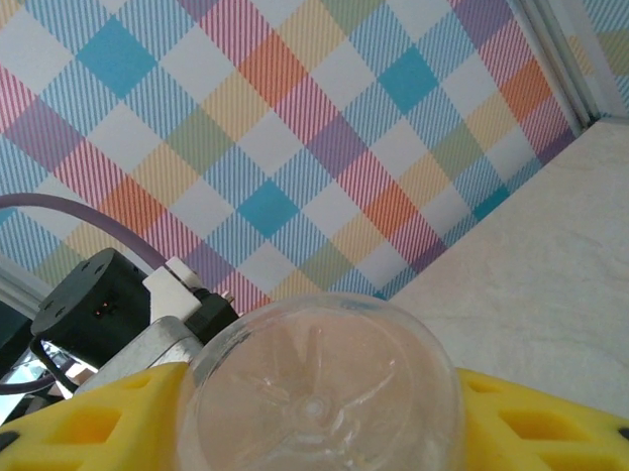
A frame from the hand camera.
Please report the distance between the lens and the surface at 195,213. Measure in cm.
The surface at 195,213 sits about 73.1 centimetres away.
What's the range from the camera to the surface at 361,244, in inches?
32.4 inches.
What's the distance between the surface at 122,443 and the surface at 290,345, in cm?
About 3.4 centimetres apart.
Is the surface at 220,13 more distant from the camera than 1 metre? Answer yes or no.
No
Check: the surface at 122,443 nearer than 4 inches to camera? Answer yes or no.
Yes
